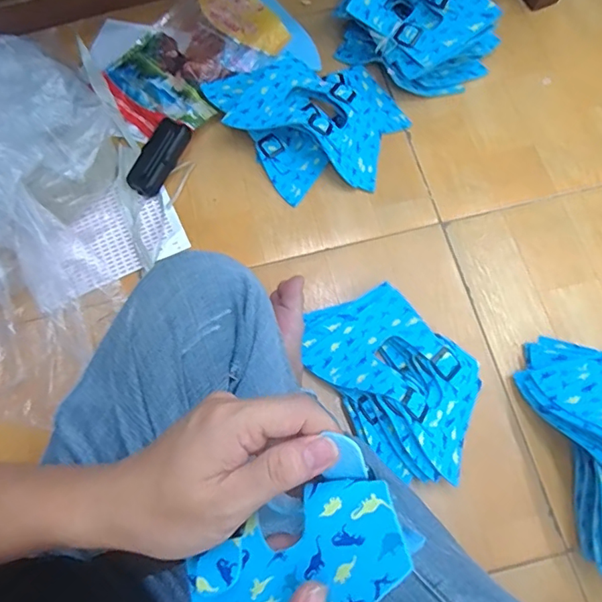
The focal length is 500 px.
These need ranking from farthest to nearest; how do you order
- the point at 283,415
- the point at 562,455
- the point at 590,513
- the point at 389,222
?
1. the point at 389,222
2. the point at 562,455
3. the point at 590,513
4. the point at 283,415

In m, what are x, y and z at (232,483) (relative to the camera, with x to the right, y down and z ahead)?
(-0.031, 0.083, 0.228)

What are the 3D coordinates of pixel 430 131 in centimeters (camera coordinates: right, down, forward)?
(18.4, -24.2, 72.5)

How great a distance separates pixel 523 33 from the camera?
78.5 centimetres

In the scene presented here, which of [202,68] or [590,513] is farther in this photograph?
[202,68]

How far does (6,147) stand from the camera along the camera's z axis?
1.762 feet

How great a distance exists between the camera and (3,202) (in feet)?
1.770

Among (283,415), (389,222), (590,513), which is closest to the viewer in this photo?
(283,415)

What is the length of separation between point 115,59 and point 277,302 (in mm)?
495

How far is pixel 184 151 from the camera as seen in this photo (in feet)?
2.264

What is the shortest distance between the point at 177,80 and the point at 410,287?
0.444m

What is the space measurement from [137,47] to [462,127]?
49.8 cm

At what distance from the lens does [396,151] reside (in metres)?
0.713

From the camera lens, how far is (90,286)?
640 millimetres

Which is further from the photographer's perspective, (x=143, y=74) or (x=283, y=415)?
(x=143, y=74)

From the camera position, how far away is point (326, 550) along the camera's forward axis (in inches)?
9.33

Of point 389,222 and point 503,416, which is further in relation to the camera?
point 389,222

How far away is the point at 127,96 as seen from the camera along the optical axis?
722 millimetres

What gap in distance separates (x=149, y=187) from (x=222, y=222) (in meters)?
0.106

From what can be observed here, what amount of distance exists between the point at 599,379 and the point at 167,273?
454 mm

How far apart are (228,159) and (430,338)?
1.202ft

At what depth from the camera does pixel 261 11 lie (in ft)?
2.382

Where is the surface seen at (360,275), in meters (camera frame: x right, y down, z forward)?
(0.076, -0.033, 0.656)
